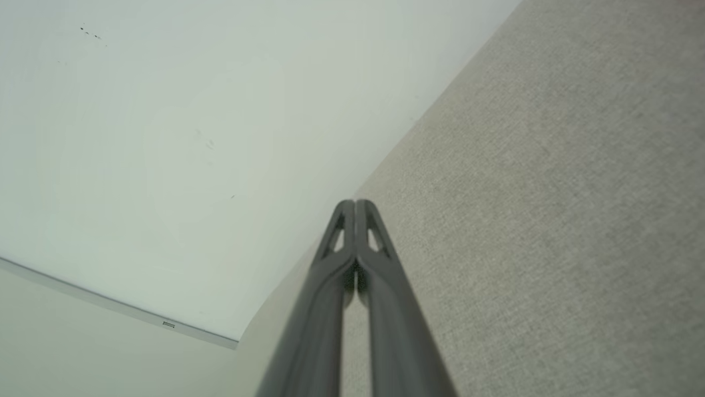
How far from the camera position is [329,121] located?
61.7cm

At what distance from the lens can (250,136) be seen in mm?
642

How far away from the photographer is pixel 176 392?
996 mm

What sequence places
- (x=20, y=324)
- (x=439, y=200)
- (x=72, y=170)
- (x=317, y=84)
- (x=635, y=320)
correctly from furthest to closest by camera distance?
(x=20, y=324) > (x=72, y=170) > (x=317, y=84) > (x=439, y=200) > (x=635, y=320)

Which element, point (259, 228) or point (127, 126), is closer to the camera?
point (127, 126)

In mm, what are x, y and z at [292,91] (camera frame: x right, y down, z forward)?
(-108, -194, 585)

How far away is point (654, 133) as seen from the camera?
0.515 feet

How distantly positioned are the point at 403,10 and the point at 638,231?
1.563 ft

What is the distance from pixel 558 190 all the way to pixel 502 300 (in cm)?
7.2

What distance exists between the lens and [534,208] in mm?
198

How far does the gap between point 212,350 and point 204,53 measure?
3.215ft

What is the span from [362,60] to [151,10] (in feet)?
1.15

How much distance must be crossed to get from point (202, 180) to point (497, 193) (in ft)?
2.11

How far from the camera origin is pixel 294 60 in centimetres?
55.3

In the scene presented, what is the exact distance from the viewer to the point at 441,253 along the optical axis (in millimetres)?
249

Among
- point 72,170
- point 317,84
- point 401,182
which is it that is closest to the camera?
point 401,182

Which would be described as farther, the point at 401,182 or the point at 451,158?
the point at 401,182

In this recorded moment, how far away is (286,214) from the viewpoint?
0.76 m

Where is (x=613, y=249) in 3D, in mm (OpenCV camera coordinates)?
(124, 24, 152)

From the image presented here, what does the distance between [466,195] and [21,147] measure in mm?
906

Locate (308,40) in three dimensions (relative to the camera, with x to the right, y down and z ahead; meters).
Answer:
(-0.073, -0.262, 0.534)

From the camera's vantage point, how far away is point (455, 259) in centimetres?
23.5

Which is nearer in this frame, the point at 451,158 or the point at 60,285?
the point at 451,158
